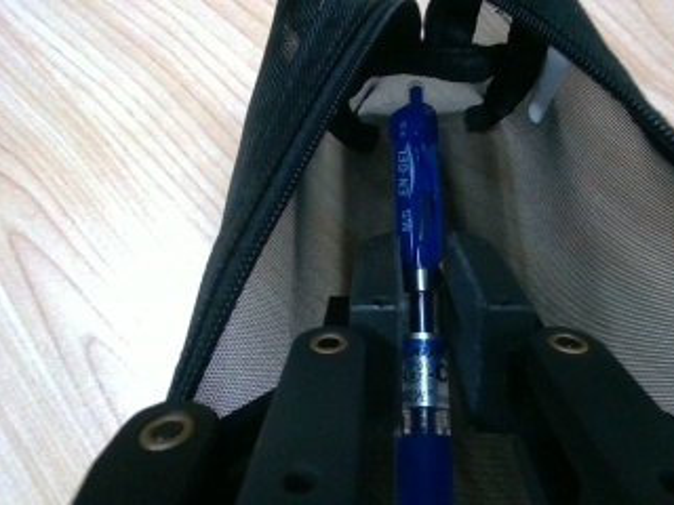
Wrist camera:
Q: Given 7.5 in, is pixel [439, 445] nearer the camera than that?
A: yes
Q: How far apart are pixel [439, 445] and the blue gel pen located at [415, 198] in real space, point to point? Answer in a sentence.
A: The direct distance between pixel [439, 445] and the blue gel pen located at [415, 198] works out to 2 in.
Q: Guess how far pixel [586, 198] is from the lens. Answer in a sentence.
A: Measured from the camera, pixel [586, 198] is 5 in away.
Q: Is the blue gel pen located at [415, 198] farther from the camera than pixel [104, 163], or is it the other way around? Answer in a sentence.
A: Ranking the blue gel pen located at [415, 198] and pixel [104, 163] by depth, the farther comes out as pixel [104, 163].
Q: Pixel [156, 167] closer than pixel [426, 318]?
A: no
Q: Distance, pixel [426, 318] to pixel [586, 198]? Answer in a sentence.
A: Between pixel [426, 318] and pixel [586, 198], the distance is 3 in.
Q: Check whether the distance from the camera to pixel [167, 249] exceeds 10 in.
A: no
